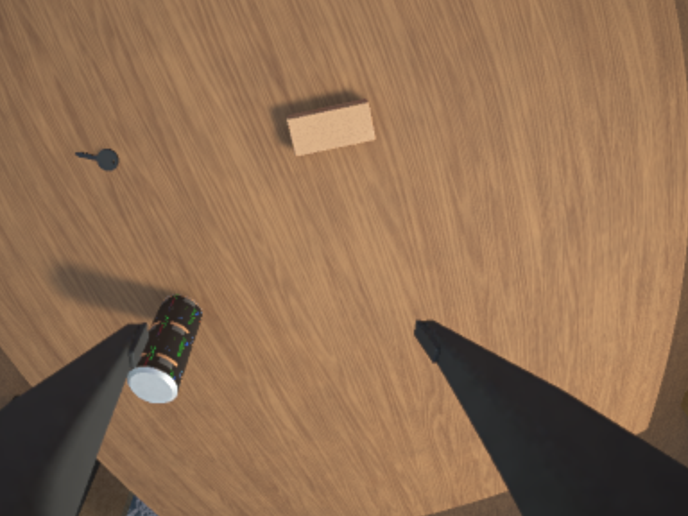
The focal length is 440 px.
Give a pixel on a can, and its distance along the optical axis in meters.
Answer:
(167, 350), 0.416 meters

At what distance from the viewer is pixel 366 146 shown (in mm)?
429

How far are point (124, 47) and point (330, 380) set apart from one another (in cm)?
47.5

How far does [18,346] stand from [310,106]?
1.833 feet

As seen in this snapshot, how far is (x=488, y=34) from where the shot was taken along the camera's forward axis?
381 millimetres

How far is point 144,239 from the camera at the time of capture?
1.510 ft

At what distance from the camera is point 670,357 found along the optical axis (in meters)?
1.815

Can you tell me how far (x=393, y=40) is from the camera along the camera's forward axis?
0.379m

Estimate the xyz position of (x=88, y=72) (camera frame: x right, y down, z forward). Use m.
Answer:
(-0.251, -0.184, 0.361)

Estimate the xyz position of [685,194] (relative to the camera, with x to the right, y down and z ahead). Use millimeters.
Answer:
(483, -66, 494)

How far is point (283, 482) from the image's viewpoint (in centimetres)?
71.6

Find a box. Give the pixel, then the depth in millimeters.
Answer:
[330, 128], 396 millimeters

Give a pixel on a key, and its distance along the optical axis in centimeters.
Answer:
(103, 158), 40.5 centimeters

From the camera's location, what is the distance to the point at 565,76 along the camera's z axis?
1.334 feet

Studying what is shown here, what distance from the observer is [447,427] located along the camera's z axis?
66.1 centimetres
